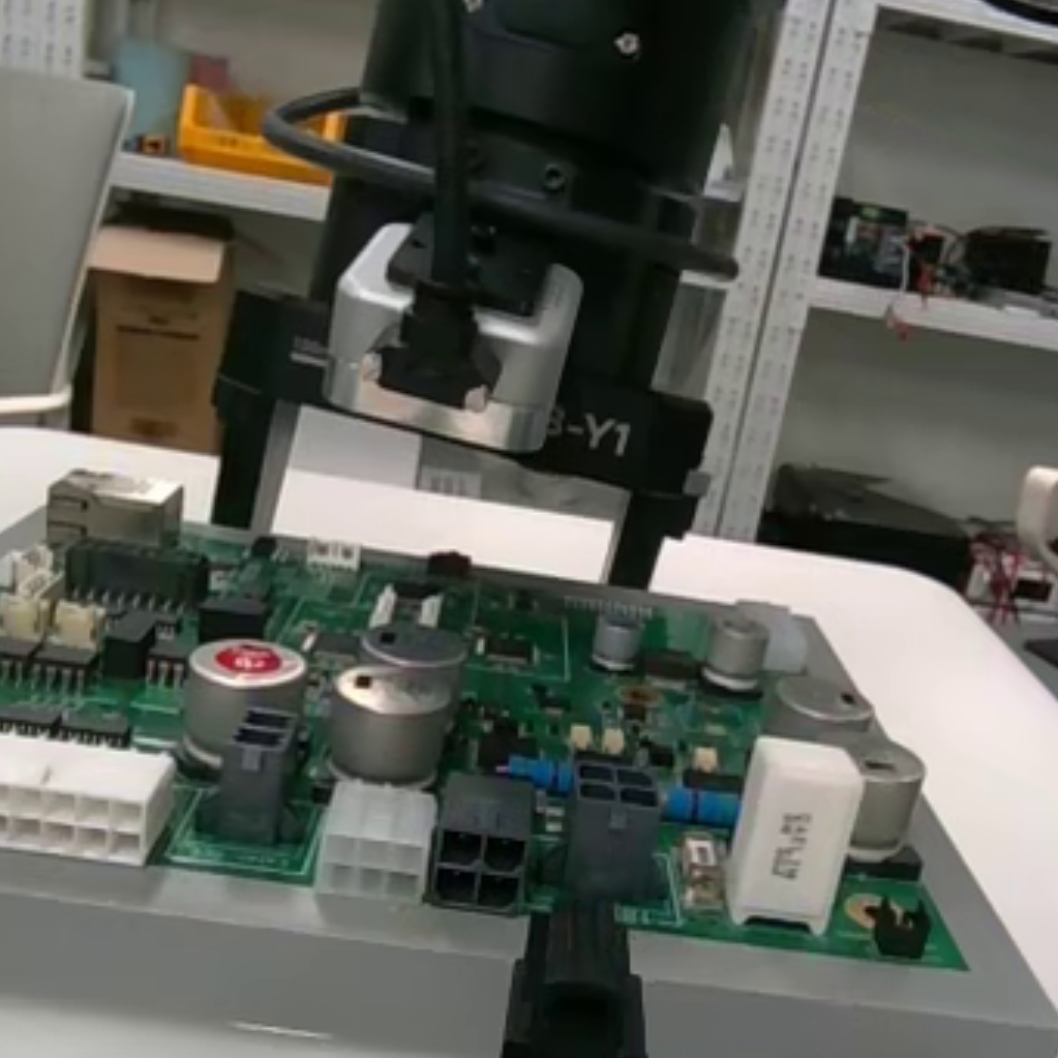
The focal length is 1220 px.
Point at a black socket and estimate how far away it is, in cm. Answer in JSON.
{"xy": [473, 851], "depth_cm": 16.4}
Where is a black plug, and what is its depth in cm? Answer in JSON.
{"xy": [578, 1009], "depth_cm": 11.4}
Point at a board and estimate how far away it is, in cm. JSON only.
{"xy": [420, 702], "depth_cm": 18.7}
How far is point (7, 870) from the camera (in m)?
0.155
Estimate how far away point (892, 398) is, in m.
2.796
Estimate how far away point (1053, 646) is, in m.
1.627
